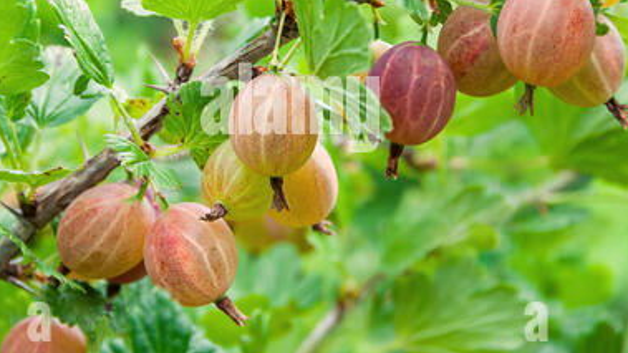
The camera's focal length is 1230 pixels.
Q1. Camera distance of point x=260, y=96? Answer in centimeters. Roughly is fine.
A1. 24 centimeters.

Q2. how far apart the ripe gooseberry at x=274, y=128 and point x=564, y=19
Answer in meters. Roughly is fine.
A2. 0.06 meters.

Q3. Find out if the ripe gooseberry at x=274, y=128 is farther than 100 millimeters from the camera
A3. Yes.

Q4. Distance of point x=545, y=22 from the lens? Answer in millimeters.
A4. 232 millimeters.

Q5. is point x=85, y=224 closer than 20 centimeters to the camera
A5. No.

